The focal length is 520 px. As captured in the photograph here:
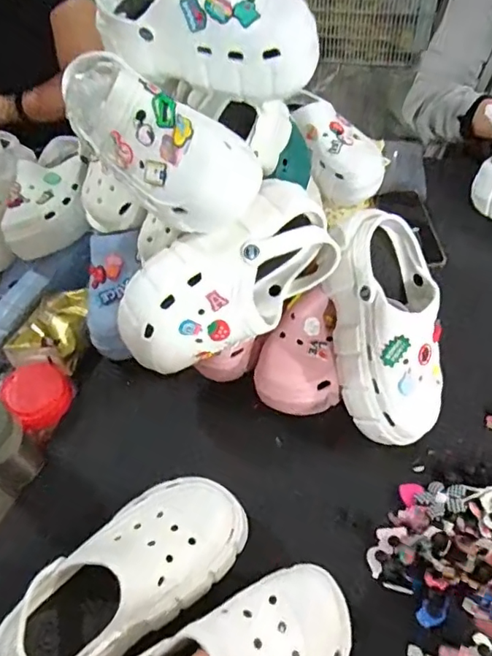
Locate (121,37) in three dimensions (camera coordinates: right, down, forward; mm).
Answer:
(-138, -322, 581)

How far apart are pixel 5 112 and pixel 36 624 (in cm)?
112.9

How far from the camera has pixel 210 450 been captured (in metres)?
0.649

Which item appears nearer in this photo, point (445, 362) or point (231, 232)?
point (231, 232)

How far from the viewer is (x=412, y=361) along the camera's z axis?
542 mm

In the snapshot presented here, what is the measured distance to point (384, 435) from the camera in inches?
22.53

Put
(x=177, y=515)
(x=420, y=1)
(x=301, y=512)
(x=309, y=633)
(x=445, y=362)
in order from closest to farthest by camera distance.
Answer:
(x=309, y=633) < (x=177, y=515) < (x=301, y=512) < (x=445, y=362) < (x=420, y=1)

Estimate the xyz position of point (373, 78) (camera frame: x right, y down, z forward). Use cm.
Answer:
(57.4, -112.3, 236.1)

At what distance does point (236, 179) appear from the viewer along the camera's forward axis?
0.520 m

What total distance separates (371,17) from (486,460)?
2.252m

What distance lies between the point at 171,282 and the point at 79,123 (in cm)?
19.1

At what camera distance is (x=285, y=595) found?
1.511 ft

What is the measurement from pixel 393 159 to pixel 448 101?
4.76 inches

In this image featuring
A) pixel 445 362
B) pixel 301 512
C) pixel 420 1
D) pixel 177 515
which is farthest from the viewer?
pixel 420 1

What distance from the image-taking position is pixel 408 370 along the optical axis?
54.2cm

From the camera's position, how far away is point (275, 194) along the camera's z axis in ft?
1.827

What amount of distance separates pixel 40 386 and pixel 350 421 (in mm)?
397

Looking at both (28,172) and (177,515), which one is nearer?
(177,515)

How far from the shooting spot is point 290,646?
0.438 m

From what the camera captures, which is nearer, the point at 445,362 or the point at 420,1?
the point at 445,362

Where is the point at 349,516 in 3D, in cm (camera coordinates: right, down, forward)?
(11.3, 20.6, 57.2)

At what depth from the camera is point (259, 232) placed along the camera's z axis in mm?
537

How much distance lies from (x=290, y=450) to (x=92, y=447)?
0.821ft
